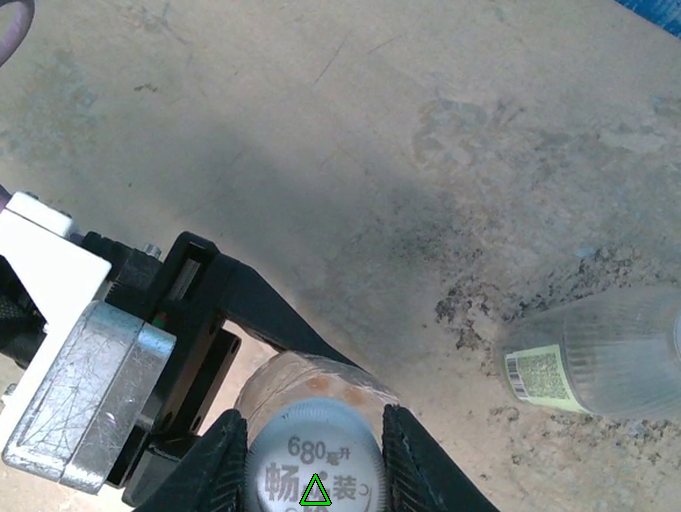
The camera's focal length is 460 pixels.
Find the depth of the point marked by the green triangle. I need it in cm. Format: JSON {"estimate_cm": 8.9}
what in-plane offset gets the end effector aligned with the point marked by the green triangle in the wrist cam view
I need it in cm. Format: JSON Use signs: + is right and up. {"right_cm": 0.0, "up_cm": -0.5}
